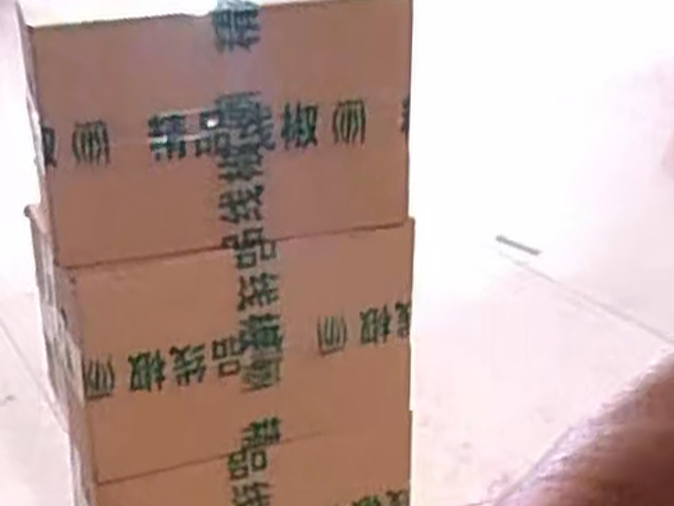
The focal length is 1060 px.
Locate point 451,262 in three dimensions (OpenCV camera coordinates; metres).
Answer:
(0.144, 0.012, 1.362)

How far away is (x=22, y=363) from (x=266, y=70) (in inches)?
24.34

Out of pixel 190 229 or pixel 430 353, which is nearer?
pixel 190 229

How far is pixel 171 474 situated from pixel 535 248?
2.437 feet

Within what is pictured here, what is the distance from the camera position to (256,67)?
714mm

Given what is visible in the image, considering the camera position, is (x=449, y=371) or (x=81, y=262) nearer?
(x=81, y=262)

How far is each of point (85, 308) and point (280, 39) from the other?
9.23 inches

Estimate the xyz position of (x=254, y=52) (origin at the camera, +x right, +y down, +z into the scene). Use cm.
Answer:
(-5.4, -13.2, 69.8)

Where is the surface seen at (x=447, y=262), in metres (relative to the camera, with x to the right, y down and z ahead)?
(0.136, 0.012, 1.339)

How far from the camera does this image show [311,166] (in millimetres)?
729

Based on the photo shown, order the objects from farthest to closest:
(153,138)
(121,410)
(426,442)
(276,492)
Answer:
(426,442), (276,492), (121,410), (153,138)

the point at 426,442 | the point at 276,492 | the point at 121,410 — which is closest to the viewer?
the point at 121,410

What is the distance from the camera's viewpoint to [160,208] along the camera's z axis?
0.727 m

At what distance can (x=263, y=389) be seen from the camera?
80.5 centimetres

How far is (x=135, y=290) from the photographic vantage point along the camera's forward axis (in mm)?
748

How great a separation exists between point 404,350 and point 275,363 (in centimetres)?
10.7

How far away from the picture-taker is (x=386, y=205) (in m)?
0.764

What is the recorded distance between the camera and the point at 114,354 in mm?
758

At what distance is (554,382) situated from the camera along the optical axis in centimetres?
119.5

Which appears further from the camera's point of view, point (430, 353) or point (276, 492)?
point (430, 353)

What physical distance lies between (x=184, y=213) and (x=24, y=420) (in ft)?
1.704

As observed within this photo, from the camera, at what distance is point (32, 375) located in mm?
1163

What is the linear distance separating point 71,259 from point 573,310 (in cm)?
63.0
